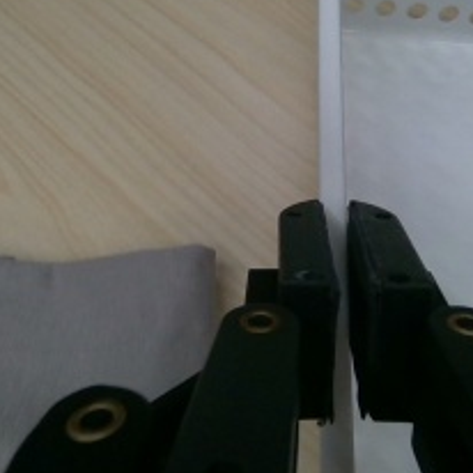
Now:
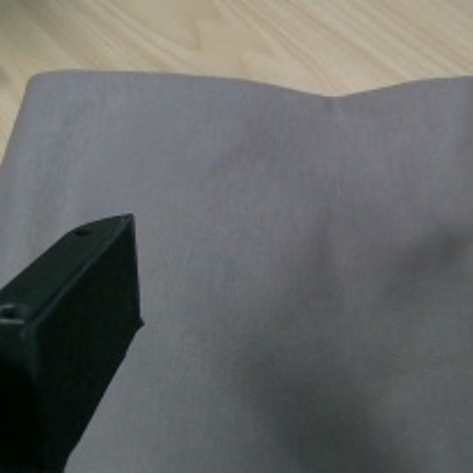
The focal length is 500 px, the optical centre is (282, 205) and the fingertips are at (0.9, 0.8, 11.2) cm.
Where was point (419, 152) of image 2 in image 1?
[127, 348]
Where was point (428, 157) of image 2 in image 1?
[136, 355]
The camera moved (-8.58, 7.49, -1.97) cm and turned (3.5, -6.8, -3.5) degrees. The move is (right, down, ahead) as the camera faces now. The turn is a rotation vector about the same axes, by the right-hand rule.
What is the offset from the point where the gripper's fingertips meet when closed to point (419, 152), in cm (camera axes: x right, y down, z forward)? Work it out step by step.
Same point in image 1: (127, 348)
Lens distortion: small
Corrected for the turn = (127, 348) rotated by (-3.5, 6.8, 3.5) degrees = (179, 369)
Disparity in x = 179 − 419 = -240 px
Pixels from centre = 179 − 282 = -103 px
Depth = (focal length × move right − pixels from centre × move ahead) ÷ disparity = (500 × (-8.58) − (-103) × (-1.97)) ÷ (-240) = (-4290 − 202.91) ÷ (-240) = -4492.91 ÷ (-240) = 18.7 cm
Right of the camera = (x − centre x) × depth ÷ focal length = (419 − 282) × 18.7 ÷ 500 = 5.1 cm
Down from the camera = (y − centre y) × depth ÷ focal length = (152 − 205) × 18.7 ÷ 500 = -2.0 cm
Offset = (right, down, depth) − fingertips = (5.1, -2.0, 18.7) − (0.9, 0.8, 11.2) = (4.2, -2.8, 7.5) cm
If I closed now, would that point be between the fingertips? no
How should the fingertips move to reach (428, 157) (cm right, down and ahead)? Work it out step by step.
Same point in image 1: (136, 355)
Lens distortion: small
Corrected for the turn = (136, 355) rotated by (-3.5, 6.8, 3.5) degrees = (187, 377)
Disparity in x = 187 − 428 = -241 px
Pixels from centre = 187 − 282 = -95 px
Depth = (focal length × move right − pixels from centre × move ahead) ÷ disparity = (500 × (-8.58) − (-95) × (-1.97)) ÷ (-241) = (-4290 − 187.15) ÷ (-241) = -4477.15 ÷ (-241) = 18.6 cm
Right of the camera = (x − centre x) × depth ÷ focal length = (428 − 282) × 18.6 ÷ 500 = 5.4 cm
Down from the camera = (y − centre y) × depth ÷ focal length = (157 − 205) × 18.6 ÷ 500 = -1.8 cm
Offset = (right, down, depth) − fingertips = (5.4, -1.8, 18.6) − (0.9, 0.8, 11.2) = (4.5, -2.6, 7.4) cm
If I closed now, would that point be between the fingertips? no
